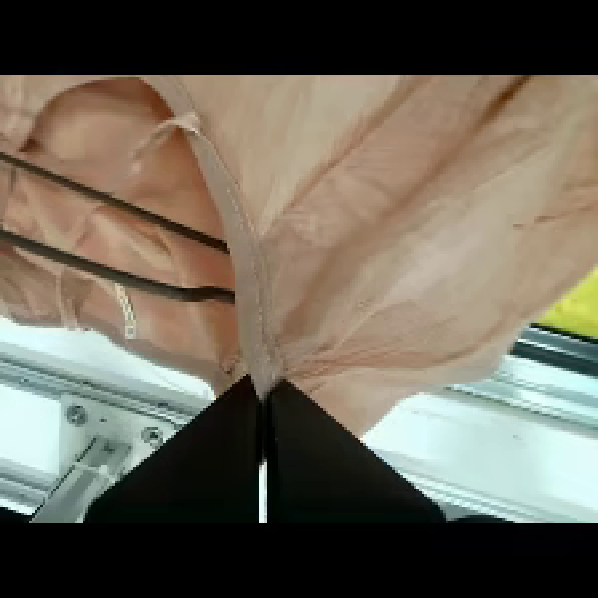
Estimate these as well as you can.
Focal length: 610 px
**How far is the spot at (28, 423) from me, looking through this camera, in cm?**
I'd say 58.7 centimeters.

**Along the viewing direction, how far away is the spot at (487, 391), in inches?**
18.3 inches from the camera.

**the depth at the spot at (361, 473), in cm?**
The depth is 11.1 centimeters.

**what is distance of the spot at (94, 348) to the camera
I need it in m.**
The depth is 0.534 meters.

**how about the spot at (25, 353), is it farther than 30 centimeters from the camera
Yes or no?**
yes

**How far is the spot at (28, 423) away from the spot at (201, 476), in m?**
Just about 0.530 meters.

